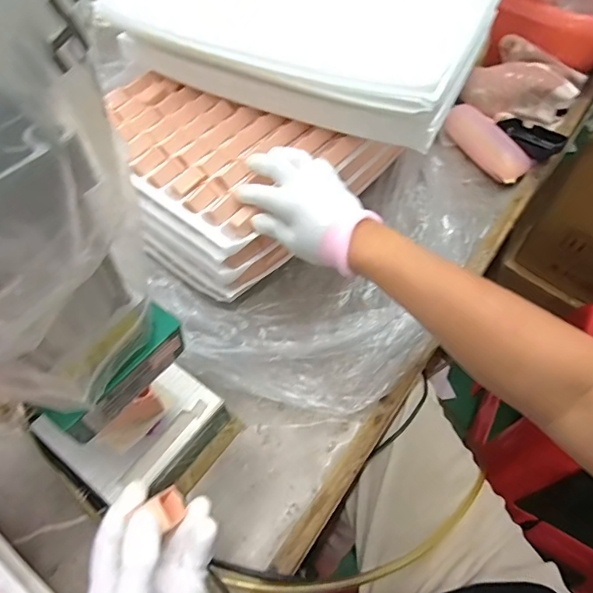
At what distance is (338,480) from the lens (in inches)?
16.31

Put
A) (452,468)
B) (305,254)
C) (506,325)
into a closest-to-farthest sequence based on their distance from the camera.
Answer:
(506,325), (305,254), (452,468)

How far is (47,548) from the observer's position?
39.5 centimetres

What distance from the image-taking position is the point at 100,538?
30.9cm

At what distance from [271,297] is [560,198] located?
607mm

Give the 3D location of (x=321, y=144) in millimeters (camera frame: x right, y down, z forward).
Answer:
(29, -177, 537)

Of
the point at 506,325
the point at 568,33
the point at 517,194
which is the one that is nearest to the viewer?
the point at 506,325

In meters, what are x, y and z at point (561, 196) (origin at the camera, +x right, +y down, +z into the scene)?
(0.478, -0.180, 0.834)

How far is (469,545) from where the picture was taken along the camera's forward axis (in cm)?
47.4

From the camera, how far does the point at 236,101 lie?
55.1 cm

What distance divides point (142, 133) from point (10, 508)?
1.306ft

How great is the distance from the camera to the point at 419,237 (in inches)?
23.82

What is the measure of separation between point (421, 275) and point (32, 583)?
0.385 metres

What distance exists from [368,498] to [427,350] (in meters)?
0.196

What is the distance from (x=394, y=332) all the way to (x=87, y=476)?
1.090ft

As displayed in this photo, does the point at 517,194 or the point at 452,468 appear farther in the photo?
the point at 517,194

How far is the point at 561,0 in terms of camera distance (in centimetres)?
73.7

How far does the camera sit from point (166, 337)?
304 millimetres

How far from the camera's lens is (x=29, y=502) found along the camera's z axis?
0.422 meters

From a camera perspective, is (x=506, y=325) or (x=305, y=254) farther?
(x=305, y=254)

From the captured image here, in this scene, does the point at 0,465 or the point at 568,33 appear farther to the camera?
the point at 568,33

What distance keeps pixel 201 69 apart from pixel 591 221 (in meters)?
0.712

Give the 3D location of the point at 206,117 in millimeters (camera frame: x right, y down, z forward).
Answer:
(-107, -213, 552)
